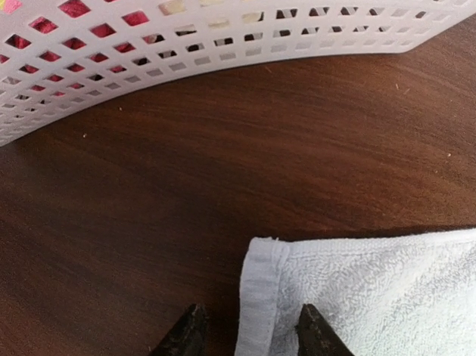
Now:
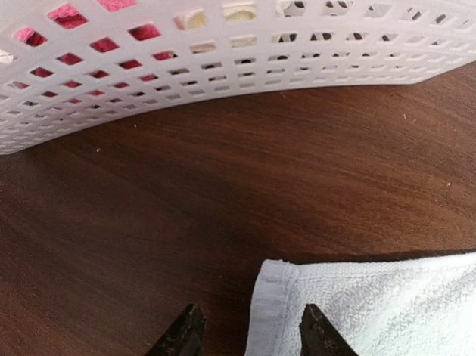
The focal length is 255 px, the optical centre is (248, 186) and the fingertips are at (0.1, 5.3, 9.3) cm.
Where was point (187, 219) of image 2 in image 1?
[171, 198]
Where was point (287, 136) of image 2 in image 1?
[274, 109]
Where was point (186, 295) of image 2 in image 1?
[173, 279]
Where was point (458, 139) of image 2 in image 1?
[455, 109]
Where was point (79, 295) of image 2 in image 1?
[67, 285]
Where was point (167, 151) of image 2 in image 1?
[152, 131]
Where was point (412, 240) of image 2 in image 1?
[413, 214]
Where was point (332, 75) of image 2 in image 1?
[316, 46]
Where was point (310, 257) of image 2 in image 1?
[303, 234]
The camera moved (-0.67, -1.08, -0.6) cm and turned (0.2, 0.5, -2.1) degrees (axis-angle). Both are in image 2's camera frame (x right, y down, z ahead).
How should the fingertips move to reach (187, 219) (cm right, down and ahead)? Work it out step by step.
Match in image 1: (171, 198)
Lens distortion: small
Without the rotation = (171, 198) rotated by (-0.2, -0.5, 2.1) degrees = (168, 196)
Shift in y = 196 - 219 = -23 px
Pixels from centre = 196 - 186 = 10 px
Depth = (focal length * move down - pixels from centre * move ahead) / shift = (255 * (-1.08) - 10 * (-0.6)) / (-23) = (-275.4 - (-6)) / (-23) = -269.4 / (-23) = 11.7 cm
Right of the camera = (x - centre x) * depth / focal length = (187 - 248) * 11.7 / 255 = -2.8 cm
Down from the camera = (y - centre y) * depth / focal length = (219 - 186) * 11.7 / 255 = 1.5 cm
Offset = (right, down, depth) - fingertips = (-2.8, 1.5, 11.7) - (0.1, 5.3, 9.3) = (-2.9, -3.8, 2.4) cm
Is that point where the fingertips would close? no
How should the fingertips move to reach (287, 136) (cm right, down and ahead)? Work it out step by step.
Match in image 1: (274, 109)
Lens distortion: small
Without the rotation = (274, 109) rotated by (-0.2, -0.5, 2.1) degrees = (275, 111)
Shift in y = 111 - 136 = -25 px
Pixels from centre = 111 - 186 = -75 px
Depth = (focal length * move down - pixels from centre * move ahead) / shift = (255 * (-1.08) - (-75) * (-0.6)) / (-25) = (-275.4 - 45) / (-25) = -320.4 / (-25) = 12.8 cm
Right of the camera = (x - centre x) * depth / focal length = (287 - 248) * 12.8 / 255 = 2.0 cm
Down from the camera = (y - centre y) * depth / focal length = (136 - 186) * 12.8 / 255 = -2.5 cm
Offset = (right, down, depth) - fingertips = (2.0, -2.5, 12.8) - (0.1, 5.3, 9.3) = (1.9, -7.8, 3.5) cm
Is that point where the fingertips would close? no
